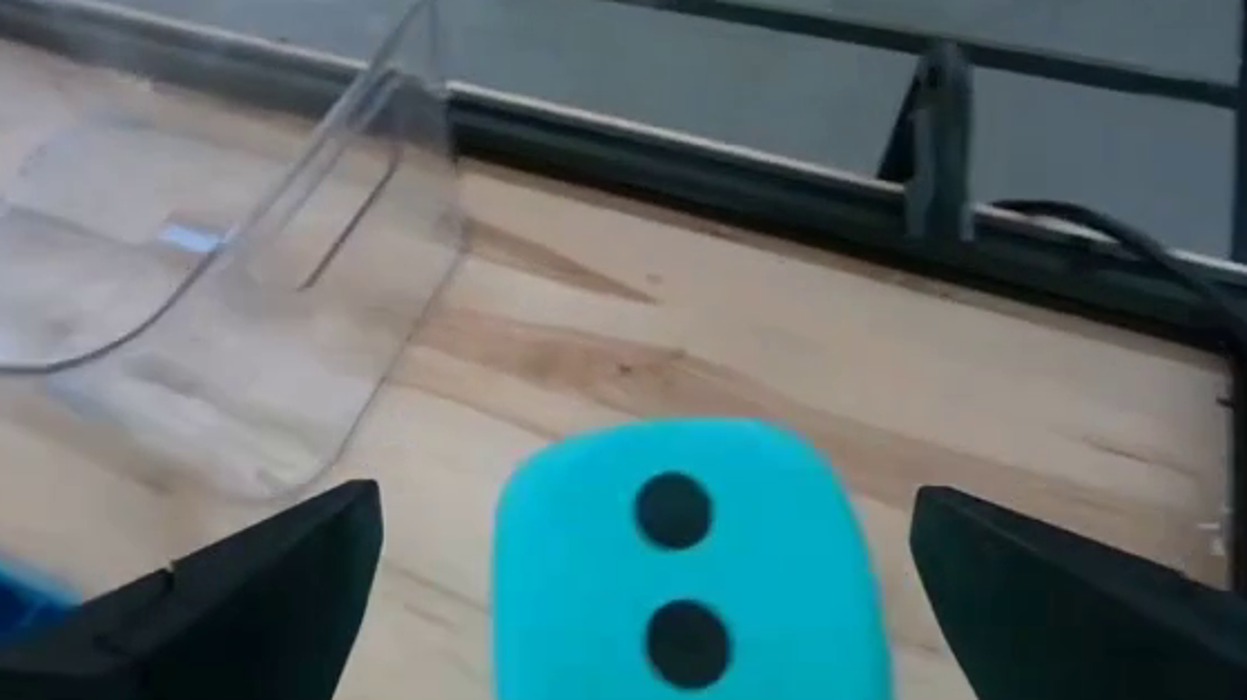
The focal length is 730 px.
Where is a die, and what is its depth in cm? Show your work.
Position in the image: (694, 654)
Edges: (494, 603), (877, 603)
Size in pixels = 877 - 494 = 383 px
Real size ≈ 7.7 cm
Depth = focal length · real size / size in pixels = 730 · 7.7 / 383 = 14.7 cm
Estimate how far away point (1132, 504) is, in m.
0.23
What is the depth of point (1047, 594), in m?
0.08
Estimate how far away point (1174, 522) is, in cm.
22.5
